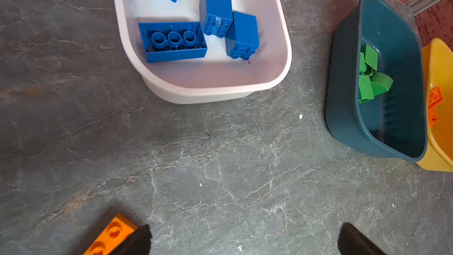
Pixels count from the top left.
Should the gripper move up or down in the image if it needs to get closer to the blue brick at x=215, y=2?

up

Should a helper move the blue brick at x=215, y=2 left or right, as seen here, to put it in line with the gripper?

right

